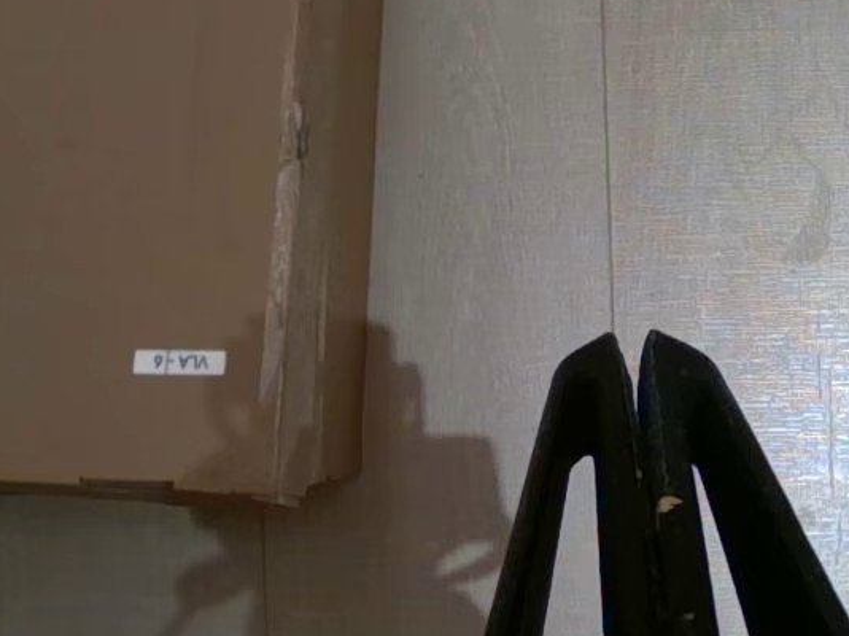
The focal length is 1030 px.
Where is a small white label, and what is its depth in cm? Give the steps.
Pixel: (158, 361)
Edge pixels: (134, 363), (224, 363)
Apparent size = 224 - 134 = 90 px
True size ≈ 3.9 cm
Depth = focal length · true size / apparent size = 1030 · 3.9 / 90 = 44.6 cm
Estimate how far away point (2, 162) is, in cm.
44.2
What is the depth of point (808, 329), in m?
0.549
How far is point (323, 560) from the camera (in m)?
0.579
